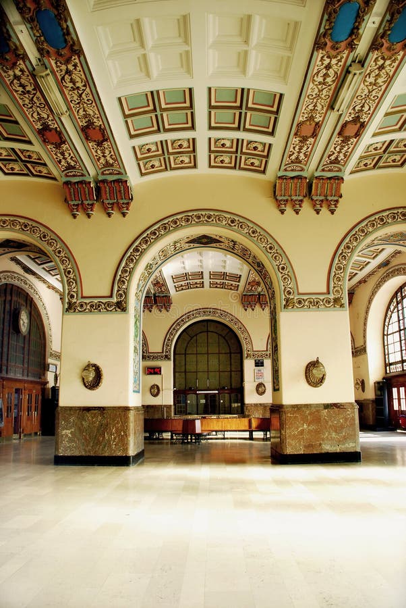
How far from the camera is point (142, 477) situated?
23.7 ft

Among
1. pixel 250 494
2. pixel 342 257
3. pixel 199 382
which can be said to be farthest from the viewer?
pixel 199 382

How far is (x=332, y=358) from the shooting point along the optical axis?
8.71 meters

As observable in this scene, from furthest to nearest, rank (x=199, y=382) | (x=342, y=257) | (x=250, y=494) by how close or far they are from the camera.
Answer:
(x=199, y=382) → (x=342, y=257) → (x=250, y=494)

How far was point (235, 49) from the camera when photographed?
6.03 metres

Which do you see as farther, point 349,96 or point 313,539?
point 349,96

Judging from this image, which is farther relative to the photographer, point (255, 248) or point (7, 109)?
point (255, 248)

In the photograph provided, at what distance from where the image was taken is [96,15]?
211 inches

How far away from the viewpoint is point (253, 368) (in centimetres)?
1736

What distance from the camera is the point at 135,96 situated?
22.5ft

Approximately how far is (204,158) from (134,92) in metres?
2.33

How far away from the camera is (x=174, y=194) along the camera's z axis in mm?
9289

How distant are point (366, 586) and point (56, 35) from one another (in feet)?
20.0

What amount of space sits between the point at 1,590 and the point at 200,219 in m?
7.20

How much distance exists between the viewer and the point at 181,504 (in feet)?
18.0

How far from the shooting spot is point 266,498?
576 cm

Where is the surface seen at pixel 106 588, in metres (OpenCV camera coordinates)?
(-0.63, 1.85, 3.06)

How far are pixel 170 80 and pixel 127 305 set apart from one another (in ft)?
13.2

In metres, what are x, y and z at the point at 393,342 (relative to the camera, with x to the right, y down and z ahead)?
(6.41, 1.30, 15.79)

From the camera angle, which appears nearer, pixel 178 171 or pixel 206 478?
pixel 206 478

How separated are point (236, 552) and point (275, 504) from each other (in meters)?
1.74

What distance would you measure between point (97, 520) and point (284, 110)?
6.08 meters

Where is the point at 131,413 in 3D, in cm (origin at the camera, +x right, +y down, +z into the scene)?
(-130, 197, 849)
